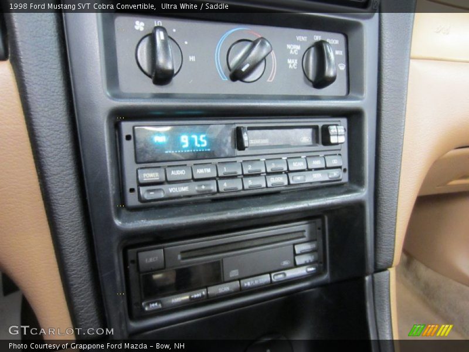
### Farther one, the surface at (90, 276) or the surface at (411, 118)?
the surface at (411, 118)

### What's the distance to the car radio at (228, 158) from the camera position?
36.4 centimeters

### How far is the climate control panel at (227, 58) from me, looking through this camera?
36.1 centimeters

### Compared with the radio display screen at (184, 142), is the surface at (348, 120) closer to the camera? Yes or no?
no

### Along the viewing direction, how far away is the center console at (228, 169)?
36.0 centimeters

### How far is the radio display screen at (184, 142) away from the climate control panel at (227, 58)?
7.9 centimeters

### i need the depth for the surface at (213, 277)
39.0 centimeters

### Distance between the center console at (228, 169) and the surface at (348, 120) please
13.6 centimeters

